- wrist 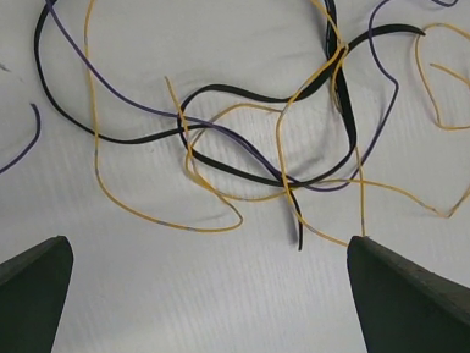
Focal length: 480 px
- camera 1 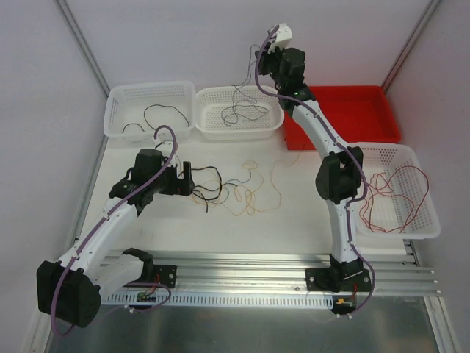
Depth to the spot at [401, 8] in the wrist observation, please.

300 mm.

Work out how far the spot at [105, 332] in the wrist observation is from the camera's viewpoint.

264 mm.

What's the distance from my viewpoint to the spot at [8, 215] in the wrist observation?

248 mm.

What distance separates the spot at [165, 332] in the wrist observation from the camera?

273 mm.

